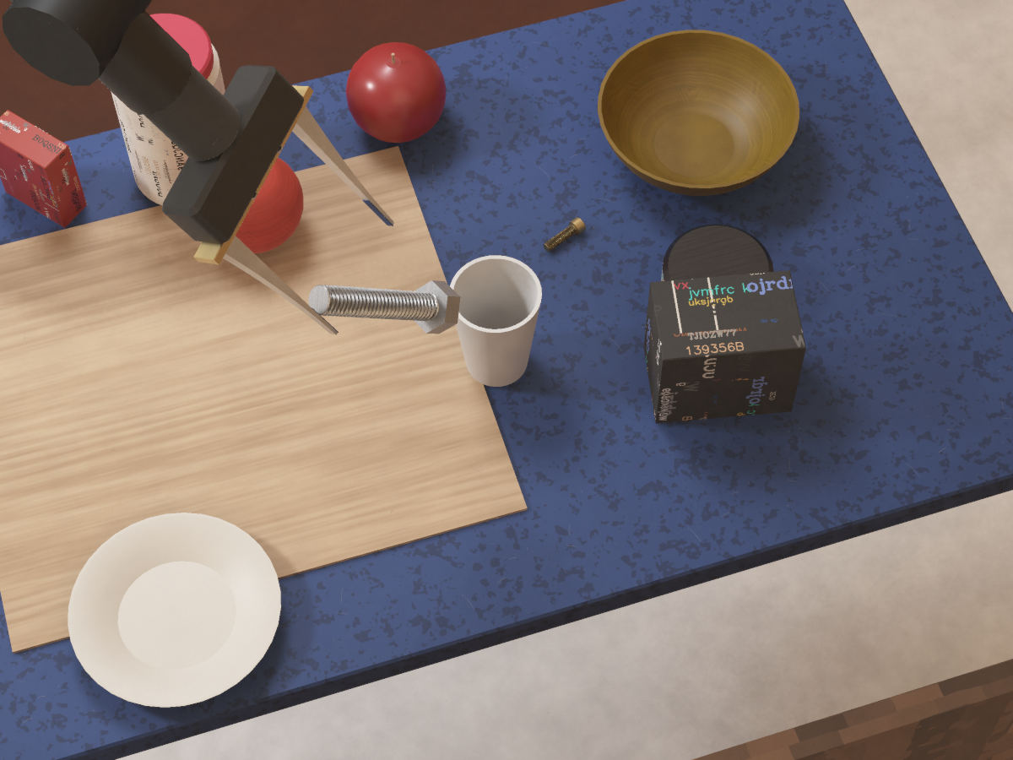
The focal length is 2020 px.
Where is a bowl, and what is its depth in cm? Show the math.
Position in the image: (698, 111)
Opposite edges: (598, 112), (799, 112)
Size in the image = 799 − 598 = 201 px
Physical size ≈ 15.9 cm
Distance from the camera = focal length × physical size / size in the image = 2020 × 15.9 / 201 = 159.8 cm
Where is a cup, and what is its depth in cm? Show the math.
Position in the image: (496, 306)
Opposite edges: (491, 256), (510, 384)
Size in the image = √((510 − 491)² + (384 − 256)²) = 129 px
Physical size ≈ 10.2 cm
Distance from the camera = focal length × physical size / size in the image = 2020 × 10.2 / 129 = 159.7 cm
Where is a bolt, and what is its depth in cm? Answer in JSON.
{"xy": [391, 304], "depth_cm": 132.2}
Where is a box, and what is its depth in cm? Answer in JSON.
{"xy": [39, 170], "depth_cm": 154.9}
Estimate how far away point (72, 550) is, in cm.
145.6
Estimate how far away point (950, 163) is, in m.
2.791
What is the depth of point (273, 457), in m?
1.495
